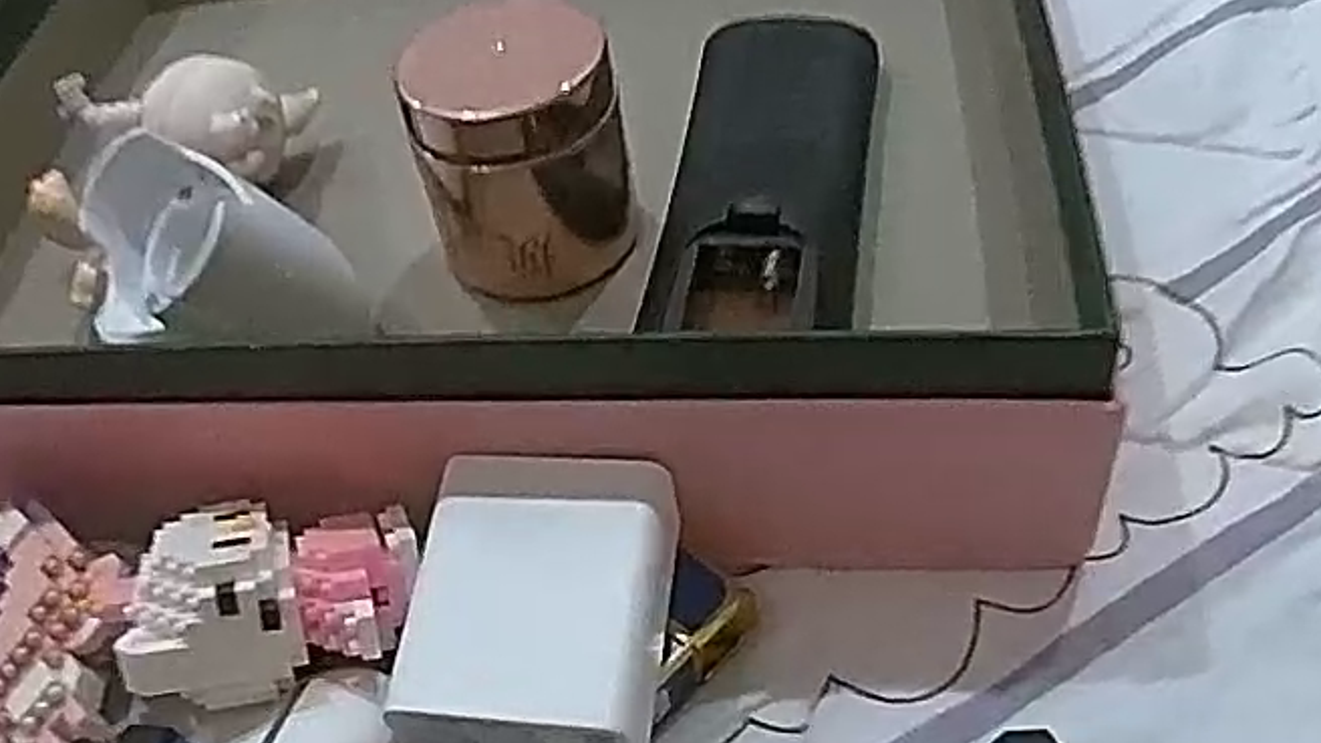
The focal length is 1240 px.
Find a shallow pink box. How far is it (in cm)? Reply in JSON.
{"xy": [135, 454], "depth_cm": 21.9}
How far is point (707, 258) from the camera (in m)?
0.244
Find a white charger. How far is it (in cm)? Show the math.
Pixel: (536, 643)
Endpoints: (411, 596), (666, 630)
Size in pixels = sqrt((666 - 411)^2 + (630 - 596)^2) = 257 px
Actual size: about 3.9 cm
Depth = focal length * actual size / size in pixels = 1240 * 3.9 / 257 = 18.8 cm
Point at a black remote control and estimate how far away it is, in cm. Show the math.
Pixel: (768, 200)
Endpoints: (678, 170), (866, 188)
Size in pixels = sqrt((866 - 678)^2 + (188 - 170)^2) = 189 px
Actual size: about 4.0 cm
Depth = focal length * actual size / size in pixels = 1240 * 4.0 / 189 = 26.2 cm
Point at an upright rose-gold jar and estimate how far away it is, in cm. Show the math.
Pixel: (516, 170)
Endpoints: (488, 2), (548, 302)
Size in pixels = sqrt((548 - 488)^2 + (302 - 2)^2) = 306 px
Actual size: about 6.4 cm
Depth = focal length * actual size / size in pixels = 1240 * 6.4 / 306 = 25.9 cm
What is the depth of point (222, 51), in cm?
35.3
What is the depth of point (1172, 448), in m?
0.214
